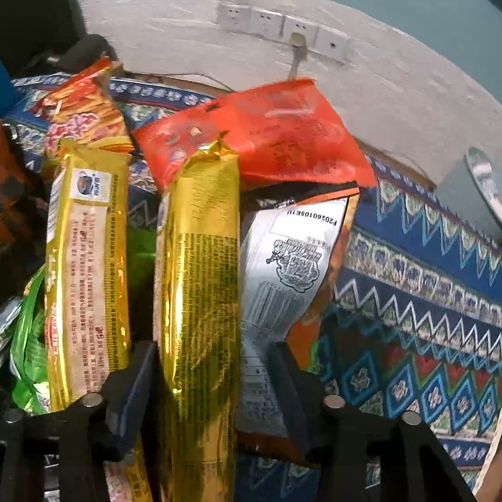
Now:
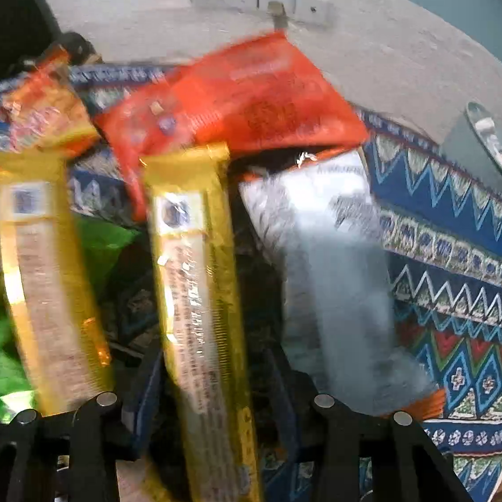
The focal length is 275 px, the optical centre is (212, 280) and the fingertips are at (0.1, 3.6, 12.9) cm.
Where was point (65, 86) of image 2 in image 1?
[105, 94]
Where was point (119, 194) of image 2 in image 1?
[147, 206]
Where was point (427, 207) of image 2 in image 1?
[418, 246]
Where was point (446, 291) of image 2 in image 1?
[427, 320]
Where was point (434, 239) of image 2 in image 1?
[421, 274]
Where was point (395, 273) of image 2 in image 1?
[384, 301]
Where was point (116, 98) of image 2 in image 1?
[151, 113]
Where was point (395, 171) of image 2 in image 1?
[393, 212]
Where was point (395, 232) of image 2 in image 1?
[387, 266]
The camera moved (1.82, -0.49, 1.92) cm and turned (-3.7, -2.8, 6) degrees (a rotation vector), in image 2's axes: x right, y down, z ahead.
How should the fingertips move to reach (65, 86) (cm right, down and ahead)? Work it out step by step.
Match in image 1: (105, 94)
Lens distortion: too large to triangulate
Estimated depth ≈ 14.5 cm
Right of the camera ≈ -10.9 cm
Down from the camera ≈ -14.5 cm
Offset = (right, down, depth) - fingertips = (-10.9, -14.5, 14.5) - (0.1, 3.6, 12.9) = (-11.0, -18.1, 1.6) cm
Would the fingertips close on that exact spot? no
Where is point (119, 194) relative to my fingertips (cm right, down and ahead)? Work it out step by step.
Match in image 1: (147, 206)
Lens distortion: too large to triangulate
Estimated depth ≈ 16.9 cm
Right of the camera ≈ -6.2 cm
Down from the camera ≈ -5.7 cm
Offset = (right, down, depth) - fingertips = (-6.2, -5.7, 16.9) - (0.1, 3.6, 12.9) = (-6.3, -9.3, 4.0) cm
Would the fingertips close on that exact spot? no
